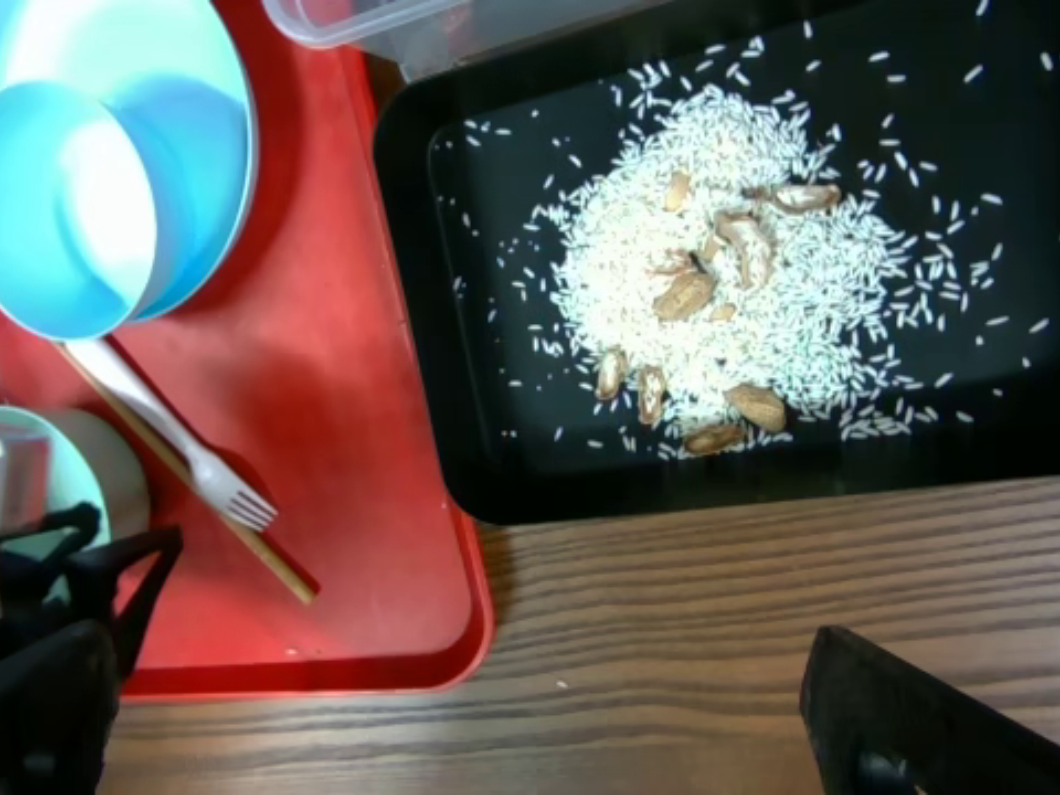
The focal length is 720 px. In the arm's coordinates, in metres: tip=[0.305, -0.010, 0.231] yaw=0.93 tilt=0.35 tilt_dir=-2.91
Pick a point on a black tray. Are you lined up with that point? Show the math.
Black tray: at (1019, 131)
Where the gripper would land: (605, 369)
Gap right in the picture ≈ 0.143 m
Gap up in the picture ≈ 0.096 m
Picture right, in the arm's axes = (cos(yaw), sin(yaw)) = (cos(0.93), sin(0.93)) = (0.598, 0.802)
Picture up, in the arm's axes = (-sin(yaw), cos(yaw)) = (-0.802, 0.598)
Move = gap right × picture right + gap up × picture up = 0.143 × (0.598, 0.802) + 0.096 × (-0.802, 0.598) = (0.009, 0.172) m
Goal = tip + move = (0.305, -0.010) + (0.009, 0.172) = (0.314, 0.162) m
Distance to move = √(0.009² + 0.172²) = 0.172 m
Lined up (within 0.02 m)? 0.172 ≥ 0.02, so no
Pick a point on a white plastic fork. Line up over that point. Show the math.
White plastic fork: at (224, 489)
Where the gripper would land: (605, 369)
Gap right in the picture ≈ -0.198 m
Gap up in the picture ≈ -0.077 m
Picture right, in the arm's axes = (cos(yaw), sin(yaw)) = (cos(0.93), sin(0.93)) = (0.598, 0.802)
Picture up, in the arm's axes = (-sin(yaw), cos(yaw)) = (-0.802, 0.598)
Move = gap right × picture right + gap up × picture up = -0.198 × (0.598, 0.802) + (-0.077) × (-0.802, 0.598) = (-0.057, -0.205) m
Goal = tip + move = (0.305, -0.010) + (-0.057, -0.205) = (0.248, -0.215) m
Distance to move = √((-0.057)² + (-0.205)²) = 0.213 m
Already lined up (within 0.02 m)? 0.213 ≥ 0.02, so no
